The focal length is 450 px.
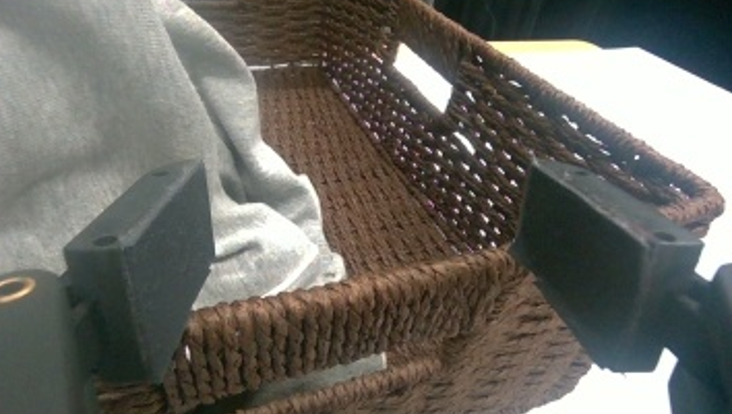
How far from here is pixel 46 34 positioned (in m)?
0.094

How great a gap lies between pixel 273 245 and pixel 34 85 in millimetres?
81

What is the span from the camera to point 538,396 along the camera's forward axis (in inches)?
7.77

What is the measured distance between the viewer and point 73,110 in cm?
10.3

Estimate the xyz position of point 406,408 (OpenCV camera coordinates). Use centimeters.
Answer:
(1.3, 6.8, 14.9)

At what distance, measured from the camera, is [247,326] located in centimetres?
8.7

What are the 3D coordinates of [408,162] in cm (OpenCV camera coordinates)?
(3.0, -3.2, 32.7)

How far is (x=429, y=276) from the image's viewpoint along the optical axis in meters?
0.102

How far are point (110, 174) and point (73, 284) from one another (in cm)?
5.8

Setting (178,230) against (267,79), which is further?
(267,79)

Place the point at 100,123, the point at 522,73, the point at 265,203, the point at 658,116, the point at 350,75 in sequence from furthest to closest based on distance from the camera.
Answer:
the point at 658,116 → the point at 350,75 → the point at 522,73 → the point at 265,203 → the point at 100,123

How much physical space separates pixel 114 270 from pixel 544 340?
0.145 metres

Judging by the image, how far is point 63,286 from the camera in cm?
6.5

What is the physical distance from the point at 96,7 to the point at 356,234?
8.05 inches

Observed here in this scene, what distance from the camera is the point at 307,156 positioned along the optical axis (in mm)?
342

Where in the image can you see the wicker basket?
[443, 280]

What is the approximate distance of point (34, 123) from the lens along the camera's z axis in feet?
0.320

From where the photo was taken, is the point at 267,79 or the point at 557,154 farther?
the point at 267,79
